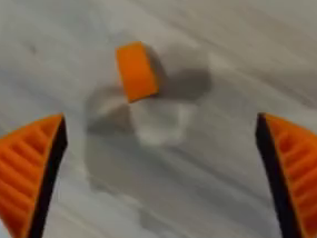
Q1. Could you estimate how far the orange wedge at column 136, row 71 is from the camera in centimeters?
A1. ~26.2 centimetres

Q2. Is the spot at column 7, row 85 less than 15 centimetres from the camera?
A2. No

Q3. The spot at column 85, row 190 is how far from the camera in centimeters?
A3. ~34.9 centimetres

